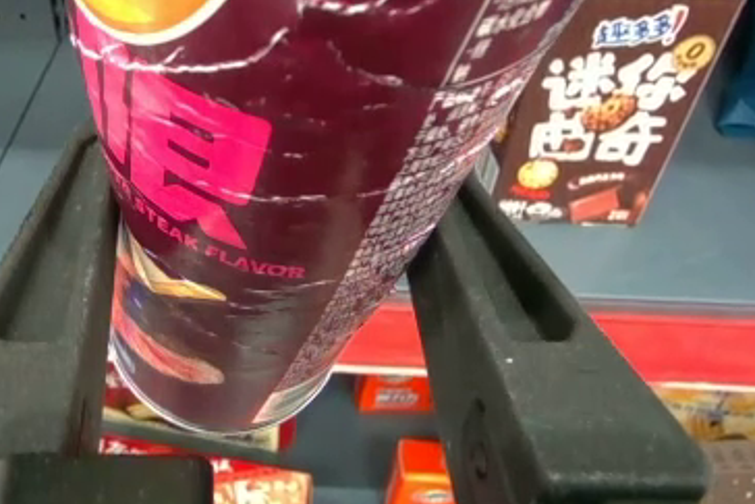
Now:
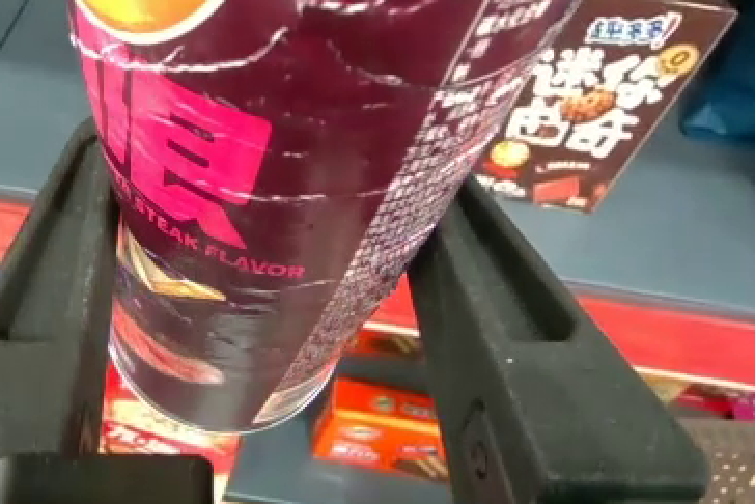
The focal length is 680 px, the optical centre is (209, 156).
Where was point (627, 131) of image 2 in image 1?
[656, 134]
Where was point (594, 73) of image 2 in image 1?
[609, 78]
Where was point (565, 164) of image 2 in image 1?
[598, 177]
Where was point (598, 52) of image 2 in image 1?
[609, 57]
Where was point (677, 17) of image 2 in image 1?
[683, 9]
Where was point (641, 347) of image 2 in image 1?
[718, 362]
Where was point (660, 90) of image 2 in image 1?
[682, 86]
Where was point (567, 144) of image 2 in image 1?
[596, 155]
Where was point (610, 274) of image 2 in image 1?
[668, 287]
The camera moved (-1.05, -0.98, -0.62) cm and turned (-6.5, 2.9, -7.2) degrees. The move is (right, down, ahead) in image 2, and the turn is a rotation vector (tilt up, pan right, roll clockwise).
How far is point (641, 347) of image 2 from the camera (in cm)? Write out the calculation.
In image 1: (718, 362)
Lens distortion: too large to triangulate
Depth ≈ 38.7 cm
